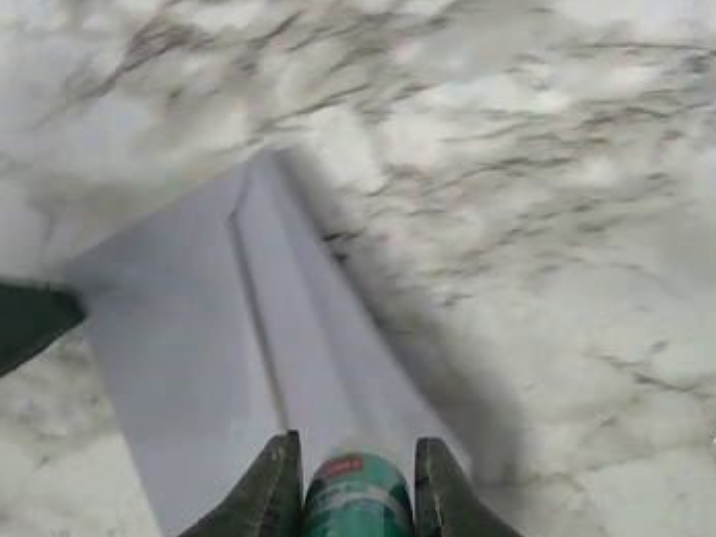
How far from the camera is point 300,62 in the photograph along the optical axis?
26.4 cm

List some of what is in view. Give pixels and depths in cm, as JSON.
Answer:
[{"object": "envelope", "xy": [234, 356], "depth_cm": 29.3}]

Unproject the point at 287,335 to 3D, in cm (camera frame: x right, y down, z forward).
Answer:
(-2.4, 2.4, 28.0)

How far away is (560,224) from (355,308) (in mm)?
74

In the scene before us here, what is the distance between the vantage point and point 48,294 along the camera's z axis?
0.246 m

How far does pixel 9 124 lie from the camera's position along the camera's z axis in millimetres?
344

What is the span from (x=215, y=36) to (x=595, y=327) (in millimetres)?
158

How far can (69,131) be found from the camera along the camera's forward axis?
32.6 centimetres

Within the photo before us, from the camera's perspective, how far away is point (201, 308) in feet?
0.980

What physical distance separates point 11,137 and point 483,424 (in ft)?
0.753

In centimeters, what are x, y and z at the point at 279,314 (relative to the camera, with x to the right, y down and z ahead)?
(-2.7, 1.6, 28.0)

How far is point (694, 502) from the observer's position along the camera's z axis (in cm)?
21.1

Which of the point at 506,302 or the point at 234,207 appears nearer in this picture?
the point at 506,302

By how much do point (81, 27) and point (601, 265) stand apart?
21.3cm

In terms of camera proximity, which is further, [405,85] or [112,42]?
[112,42]

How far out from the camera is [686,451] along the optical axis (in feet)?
0.693

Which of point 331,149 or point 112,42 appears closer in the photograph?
point 331,149

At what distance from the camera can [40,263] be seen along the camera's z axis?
34.6cm
